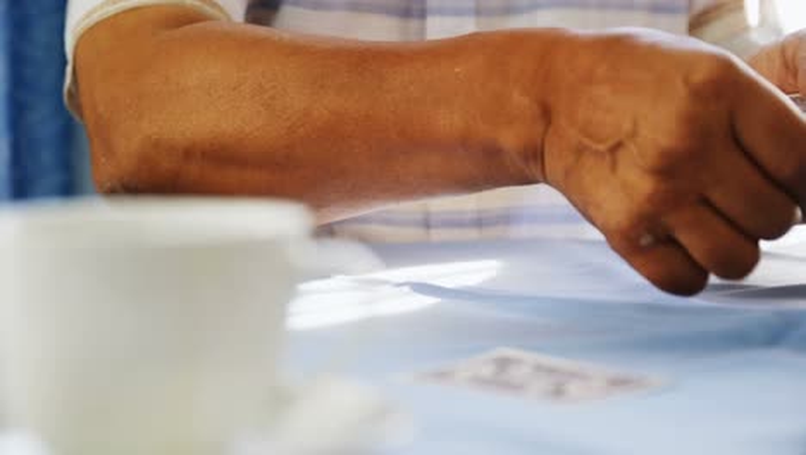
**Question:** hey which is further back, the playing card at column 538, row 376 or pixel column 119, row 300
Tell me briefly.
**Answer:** Farther: the playing card at column 538, row 376

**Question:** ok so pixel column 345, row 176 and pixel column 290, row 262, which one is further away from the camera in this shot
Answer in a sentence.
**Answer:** Pixel column 345, row 176 is further.

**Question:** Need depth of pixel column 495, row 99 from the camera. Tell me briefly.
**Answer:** Close to 32.4 inches.

